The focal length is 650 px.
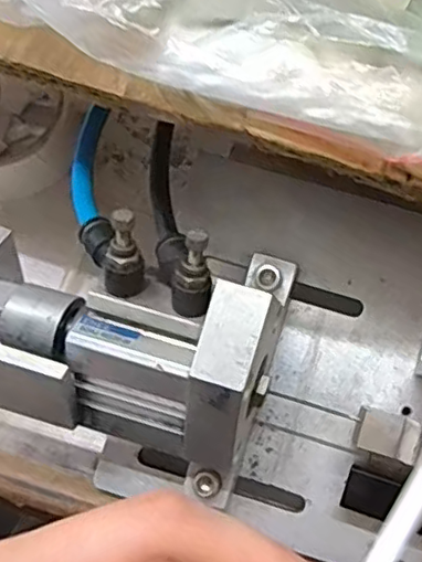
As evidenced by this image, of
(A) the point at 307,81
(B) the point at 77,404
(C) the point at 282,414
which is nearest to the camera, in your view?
(A) the point at 307,81

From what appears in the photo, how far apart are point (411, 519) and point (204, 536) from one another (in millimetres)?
52

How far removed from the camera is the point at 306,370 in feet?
0.940

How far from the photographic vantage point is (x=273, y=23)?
203 mm

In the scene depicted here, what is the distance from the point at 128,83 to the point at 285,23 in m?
0.062

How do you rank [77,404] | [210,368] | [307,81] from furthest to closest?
[77,404], [210,368], [307,81]

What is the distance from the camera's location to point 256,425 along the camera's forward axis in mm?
287

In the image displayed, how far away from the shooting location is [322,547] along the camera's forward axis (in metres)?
0.275

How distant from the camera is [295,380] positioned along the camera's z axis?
0.287 metres

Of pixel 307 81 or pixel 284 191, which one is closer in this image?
pixel 307 81

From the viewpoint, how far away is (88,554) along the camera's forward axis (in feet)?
0.457

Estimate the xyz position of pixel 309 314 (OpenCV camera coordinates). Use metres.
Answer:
(0.045, 0.015, 0.289)

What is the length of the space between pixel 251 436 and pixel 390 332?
7.7cm

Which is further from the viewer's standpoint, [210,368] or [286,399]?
[286,399]

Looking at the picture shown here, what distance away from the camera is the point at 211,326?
228 mm

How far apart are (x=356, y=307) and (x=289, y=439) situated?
0.066 metres

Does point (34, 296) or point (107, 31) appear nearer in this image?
point (107, 31)

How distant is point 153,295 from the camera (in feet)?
0.818

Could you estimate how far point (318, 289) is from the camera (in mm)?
291

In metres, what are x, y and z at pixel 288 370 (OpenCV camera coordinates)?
(0.035, 0.040, 0.288)

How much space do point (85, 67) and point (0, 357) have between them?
106 millimetres

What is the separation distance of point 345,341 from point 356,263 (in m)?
0.036

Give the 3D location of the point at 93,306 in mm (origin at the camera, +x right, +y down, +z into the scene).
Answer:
(-42, 10, 247)
